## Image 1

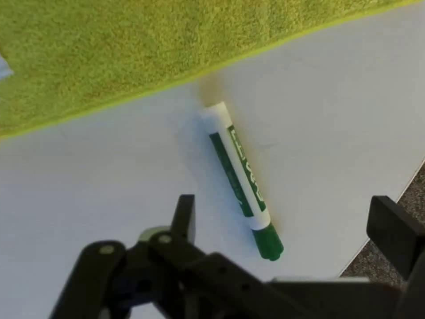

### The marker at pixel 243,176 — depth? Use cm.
Roughly 22.2cm.

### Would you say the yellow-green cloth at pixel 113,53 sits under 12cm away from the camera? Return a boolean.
false

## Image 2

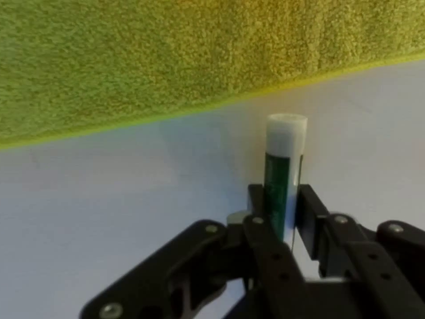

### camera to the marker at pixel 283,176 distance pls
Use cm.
It's 14.8cm away.

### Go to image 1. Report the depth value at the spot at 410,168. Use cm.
Somewhere near 23.1cm.

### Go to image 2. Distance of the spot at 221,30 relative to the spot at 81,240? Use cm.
Somewhere around 13.4cm.

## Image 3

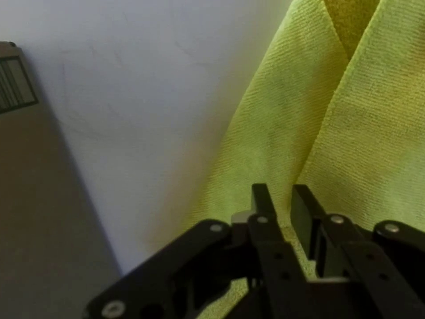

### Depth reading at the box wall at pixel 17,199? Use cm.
The camera is 25.2cm from the box wall at pixel 17,199.

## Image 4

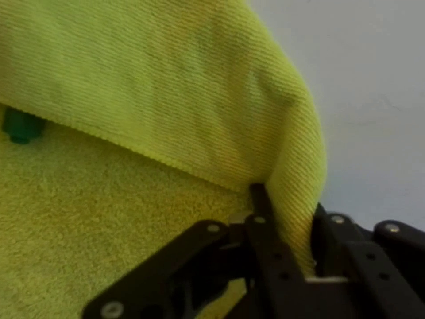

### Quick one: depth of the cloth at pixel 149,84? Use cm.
Depth: 15.1cm.

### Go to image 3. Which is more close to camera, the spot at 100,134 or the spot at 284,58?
Should be the spot at 284,58.

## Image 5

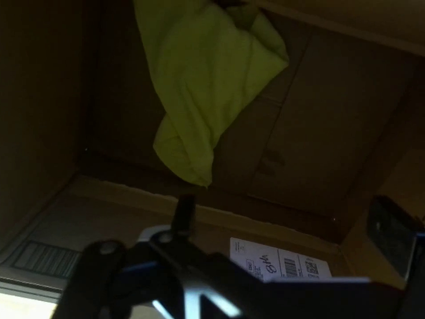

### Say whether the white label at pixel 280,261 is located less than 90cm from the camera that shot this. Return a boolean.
true

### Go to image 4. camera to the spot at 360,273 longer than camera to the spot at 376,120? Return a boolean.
false

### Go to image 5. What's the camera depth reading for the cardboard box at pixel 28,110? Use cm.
Depth: 31.3cm.

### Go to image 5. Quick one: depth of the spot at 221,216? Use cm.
49.8cm, roughly.

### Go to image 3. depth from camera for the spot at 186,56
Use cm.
Looks like 22.9cm.

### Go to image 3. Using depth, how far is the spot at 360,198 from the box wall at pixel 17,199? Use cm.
That's roughly 24.9cm.

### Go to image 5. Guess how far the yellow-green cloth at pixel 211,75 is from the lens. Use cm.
48.0cm or so.

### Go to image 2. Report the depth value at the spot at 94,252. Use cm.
About 18.3cm from the camera.

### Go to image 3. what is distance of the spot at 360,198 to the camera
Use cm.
That's 21.0cm.

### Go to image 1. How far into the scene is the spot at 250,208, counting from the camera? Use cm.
It's about 22.6cm away.

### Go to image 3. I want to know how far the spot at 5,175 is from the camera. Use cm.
24.5cm from the camera.

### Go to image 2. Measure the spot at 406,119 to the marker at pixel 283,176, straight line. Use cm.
roughly 8.8cm

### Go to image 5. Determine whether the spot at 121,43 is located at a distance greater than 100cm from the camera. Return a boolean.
false

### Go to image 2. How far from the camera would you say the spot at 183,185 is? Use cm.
It's about 17.8cm away.

